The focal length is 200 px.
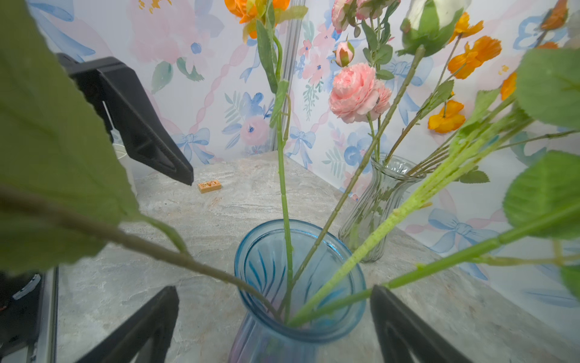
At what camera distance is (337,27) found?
46.6cm

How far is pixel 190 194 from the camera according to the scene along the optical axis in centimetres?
56.9

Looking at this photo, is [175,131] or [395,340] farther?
[175,131]

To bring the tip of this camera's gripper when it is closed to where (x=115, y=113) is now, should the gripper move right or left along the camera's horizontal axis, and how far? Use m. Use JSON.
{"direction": "left", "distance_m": 0.116}

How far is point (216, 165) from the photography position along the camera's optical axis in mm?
724

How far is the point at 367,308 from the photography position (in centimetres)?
37.6

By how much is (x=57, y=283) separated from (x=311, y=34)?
0.894 meters

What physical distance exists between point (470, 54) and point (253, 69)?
609 millimetres

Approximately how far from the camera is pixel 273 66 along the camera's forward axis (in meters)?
0.178

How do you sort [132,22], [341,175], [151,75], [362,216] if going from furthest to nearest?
[341,175] → [151,75] → [132,22] → [362,216]

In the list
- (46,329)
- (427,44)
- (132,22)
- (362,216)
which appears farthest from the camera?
(132,22)

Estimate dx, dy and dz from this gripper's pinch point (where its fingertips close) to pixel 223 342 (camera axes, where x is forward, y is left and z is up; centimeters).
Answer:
(20.4, 8.0, -17.0)

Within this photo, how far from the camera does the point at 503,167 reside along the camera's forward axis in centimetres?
43.9

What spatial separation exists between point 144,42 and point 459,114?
0.785 meters

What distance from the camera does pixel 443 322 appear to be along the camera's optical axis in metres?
0.381

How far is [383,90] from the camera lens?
0.365 meters

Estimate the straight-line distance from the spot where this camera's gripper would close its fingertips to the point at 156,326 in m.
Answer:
0.049

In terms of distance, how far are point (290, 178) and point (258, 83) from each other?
0.364m

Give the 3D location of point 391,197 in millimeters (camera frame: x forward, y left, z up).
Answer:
(405, -227, -31)

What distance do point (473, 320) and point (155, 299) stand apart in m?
0.574

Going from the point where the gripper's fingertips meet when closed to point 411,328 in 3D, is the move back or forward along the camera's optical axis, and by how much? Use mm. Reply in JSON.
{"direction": "back", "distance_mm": 26}

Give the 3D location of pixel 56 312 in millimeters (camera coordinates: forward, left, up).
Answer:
(296, 322, -179)

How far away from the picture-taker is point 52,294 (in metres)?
0.313

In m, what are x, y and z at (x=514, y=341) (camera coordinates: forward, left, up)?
(0.373, -0.437, -0.273)

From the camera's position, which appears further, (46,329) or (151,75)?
(151,75)

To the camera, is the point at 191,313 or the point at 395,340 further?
the point at 191,313

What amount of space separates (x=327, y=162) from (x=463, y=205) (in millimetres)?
407
